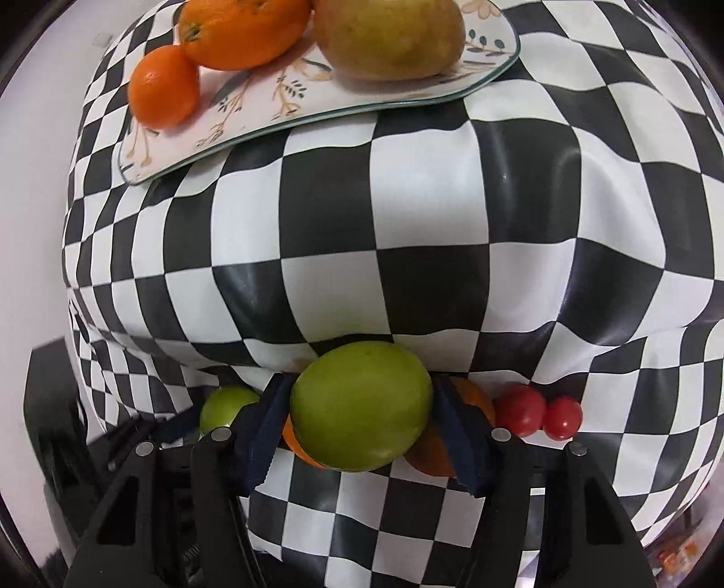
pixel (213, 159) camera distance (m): 0.113
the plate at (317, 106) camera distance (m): 0.102
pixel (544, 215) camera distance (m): 0.071
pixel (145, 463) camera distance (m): 0.051
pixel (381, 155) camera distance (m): 0.083
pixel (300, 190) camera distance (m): 0.094
